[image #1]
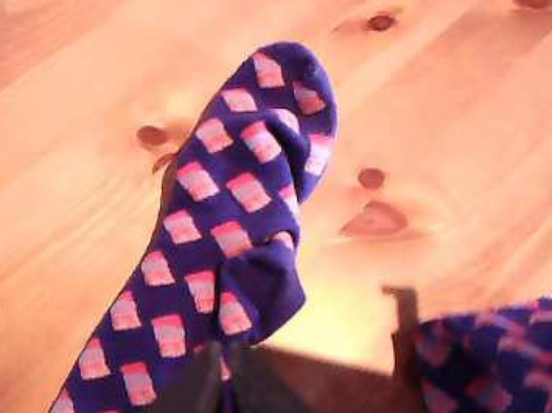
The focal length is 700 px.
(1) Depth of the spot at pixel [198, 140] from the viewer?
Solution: roughly 373 millimeters
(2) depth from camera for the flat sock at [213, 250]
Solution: roughly 356 millimeters
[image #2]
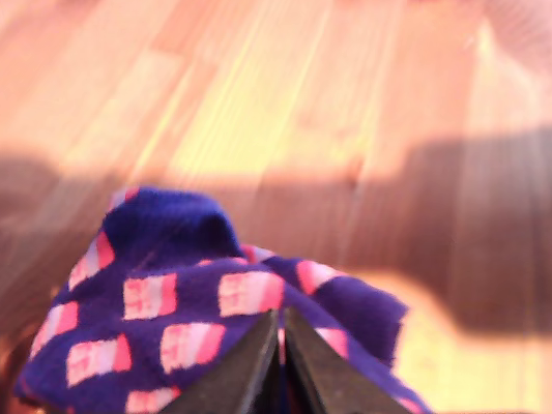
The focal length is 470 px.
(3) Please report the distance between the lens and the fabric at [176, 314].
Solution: roughly 157 millimeters
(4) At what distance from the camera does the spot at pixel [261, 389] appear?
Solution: roughly 93 millimeters
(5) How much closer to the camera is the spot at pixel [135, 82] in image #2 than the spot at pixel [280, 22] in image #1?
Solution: 174 millimeters
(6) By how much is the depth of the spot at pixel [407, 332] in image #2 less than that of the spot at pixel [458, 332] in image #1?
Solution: 176 millimeters
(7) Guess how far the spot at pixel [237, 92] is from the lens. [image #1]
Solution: roughly 391 millimeters
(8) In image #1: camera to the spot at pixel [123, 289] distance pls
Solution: roughly 356 millimeters
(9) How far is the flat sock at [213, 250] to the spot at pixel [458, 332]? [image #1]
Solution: roughly 130 millimeters
